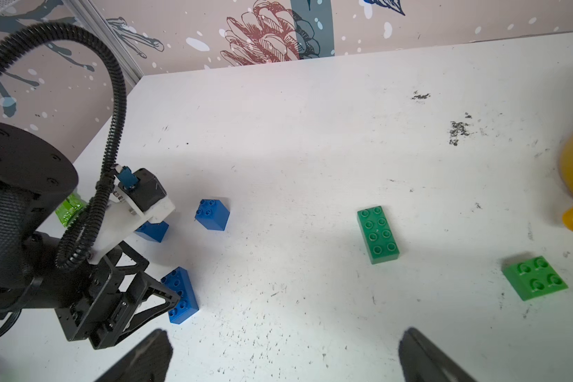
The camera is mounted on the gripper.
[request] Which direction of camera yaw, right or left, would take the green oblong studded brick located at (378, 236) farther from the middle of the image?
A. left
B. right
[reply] A.
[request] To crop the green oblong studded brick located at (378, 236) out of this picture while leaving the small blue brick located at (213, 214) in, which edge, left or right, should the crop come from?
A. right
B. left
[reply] A.
